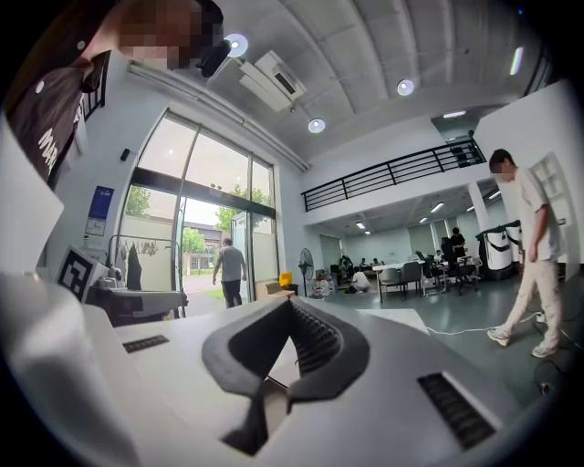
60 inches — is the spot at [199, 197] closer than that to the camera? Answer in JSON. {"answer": false}
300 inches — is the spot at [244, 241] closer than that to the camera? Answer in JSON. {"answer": true}
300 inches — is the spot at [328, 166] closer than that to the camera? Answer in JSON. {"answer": true}
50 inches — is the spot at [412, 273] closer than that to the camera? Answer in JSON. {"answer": false}
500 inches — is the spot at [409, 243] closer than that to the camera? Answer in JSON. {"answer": true}
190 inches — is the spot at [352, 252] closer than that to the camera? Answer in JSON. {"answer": false}
